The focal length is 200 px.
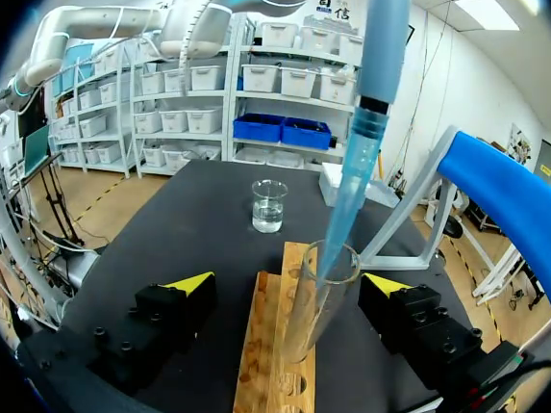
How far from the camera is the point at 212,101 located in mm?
1960

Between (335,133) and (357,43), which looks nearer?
(357,43)

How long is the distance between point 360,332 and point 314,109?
2.182m

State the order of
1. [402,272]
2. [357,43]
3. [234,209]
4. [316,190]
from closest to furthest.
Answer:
[402,272], [234,209], [316,190], [357,43]

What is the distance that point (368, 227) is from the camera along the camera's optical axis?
426mm

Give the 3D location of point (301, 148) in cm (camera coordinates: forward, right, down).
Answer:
(169.1, 22.0, -49.7)

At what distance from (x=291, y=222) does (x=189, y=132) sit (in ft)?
5.837

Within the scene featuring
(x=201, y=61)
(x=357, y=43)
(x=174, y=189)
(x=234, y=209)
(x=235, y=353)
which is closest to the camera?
(x=235, y=353)

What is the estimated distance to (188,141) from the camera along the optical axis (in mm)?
2069

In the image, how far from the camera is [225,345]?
0.202 m

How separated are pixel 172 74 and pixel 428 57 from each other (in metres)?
2.859

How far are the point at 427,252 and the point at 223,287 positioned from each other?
370 millimetres

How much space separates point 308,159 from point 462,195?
223.0 cm

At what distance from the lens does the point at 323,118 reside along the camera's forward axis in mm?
2050

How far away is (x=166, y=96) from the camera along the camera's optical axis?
153.3 cm

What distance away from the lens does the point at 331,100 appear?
1.457 meters

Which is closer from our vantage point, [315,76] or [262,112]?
[315,76]

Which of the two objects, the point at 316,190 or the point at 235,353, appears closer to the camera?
the point at 235,353

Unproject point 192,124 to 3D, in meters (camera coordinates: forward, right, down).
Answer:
(1.712, -0.798, -0.771)

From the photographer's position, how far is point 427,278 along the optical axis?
296 mm

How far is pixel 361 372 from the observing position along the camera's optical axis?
17.2 cm

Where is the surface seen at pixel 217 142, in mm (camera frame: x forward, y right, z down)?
(2045, -625, -675)
